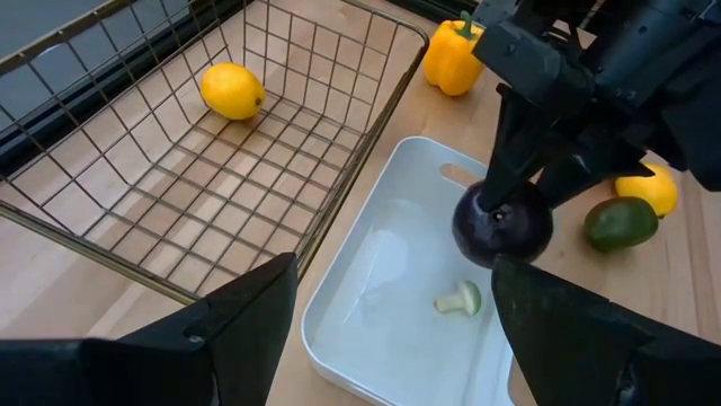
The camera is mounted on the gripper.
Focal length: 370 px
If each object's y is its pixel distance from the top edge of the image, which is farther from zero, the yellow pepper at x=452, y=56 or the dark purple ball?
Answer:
the dark purple ball
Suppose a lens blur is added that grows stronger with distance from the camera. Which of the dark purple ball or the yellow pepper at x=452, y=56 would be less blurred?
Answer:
the dark purple ball
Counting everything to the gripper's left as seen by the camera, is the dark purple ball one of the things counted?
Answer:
no
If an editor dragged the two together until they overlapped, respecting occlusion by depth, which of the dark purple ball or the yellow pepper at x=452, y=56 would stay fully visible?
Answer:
the dark purple ball
